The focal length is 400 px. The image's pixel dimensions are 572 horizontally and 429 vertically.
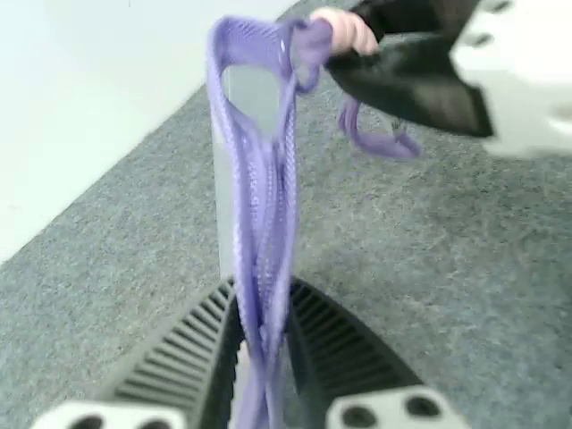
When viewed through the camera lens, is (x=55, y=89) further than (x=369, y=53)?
Yes

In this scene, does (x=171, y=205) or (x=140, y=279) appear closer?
(x=140, y=279)

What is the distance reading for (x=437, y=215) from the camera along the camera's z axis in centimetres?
32.0

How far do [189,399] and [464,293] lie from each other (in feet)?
0.805

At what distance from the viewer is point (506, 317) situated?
26.0 cm

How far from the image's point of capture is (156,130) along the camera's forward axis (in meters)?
0.526

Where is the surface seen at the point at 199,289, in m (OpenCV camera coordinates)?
(-0.072, 0.064, 0.346)

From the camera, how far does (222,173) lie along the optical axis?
0.433 m

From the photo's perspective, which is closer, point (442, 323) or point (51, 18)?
point (442, 323)

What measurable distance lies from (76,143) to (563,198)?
0.474 metres

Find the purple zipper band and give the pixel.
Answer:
[259,206]

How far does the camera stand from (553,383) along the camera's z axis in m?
0.230

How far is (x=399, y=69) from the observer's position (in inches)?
5.22

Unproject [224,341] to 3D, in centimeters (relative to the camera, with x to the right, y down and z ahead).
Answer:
(-1.4, 3.1, 9.7)

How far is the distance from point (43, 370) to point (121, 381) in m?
0.328

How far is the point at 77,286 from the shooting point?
39.3cm

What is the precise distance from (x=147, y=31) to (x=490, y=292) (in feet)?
1.469

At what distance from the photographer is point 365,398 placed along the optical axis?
7.6 cm
